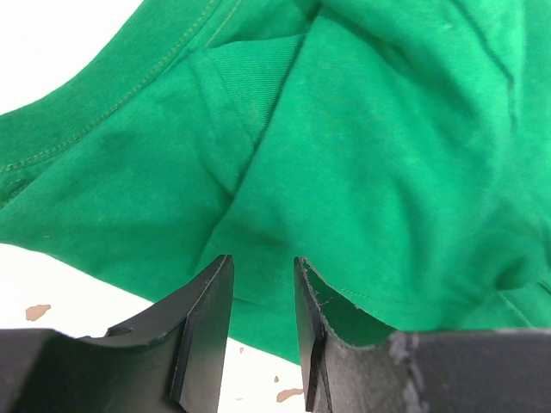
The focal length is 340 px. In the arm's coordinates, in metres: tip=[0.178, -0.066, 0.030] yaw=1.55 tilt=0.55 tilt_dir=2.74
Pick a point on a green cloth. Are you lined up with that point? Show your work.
Green cloth: pixel (366, 138)
Spot straight below the gripper: (257, 251)
Offset right in the picture: about 0.048 m
Offset up in the picture: about 0.053 m
Picture right, in the arm's axes = (cos(yaw), sin(yaw)) = (cos(1.55), sin(1.55)) = (0.021, 1.000)
Picture up, in the arm's axes = (-sin(yaw), cos(yaw)) = (-1.000, 0.021)
Move = offset right * picture right + offset up * picture up = 0.048 * (0.021, 1.000) + 0.053 * (-1.000, 0.021) = (-0.052, 0.049) m
New position = tip + move = (0.178, -0.066) + (-0.052, 0.049) = (0.126, -0.017) m
Distance to move = sqrt((-0.052)^2 + 0.049^2) = 0.071 m
Lined up (within 0.02 m)? 0.071 >= 0.02, so no
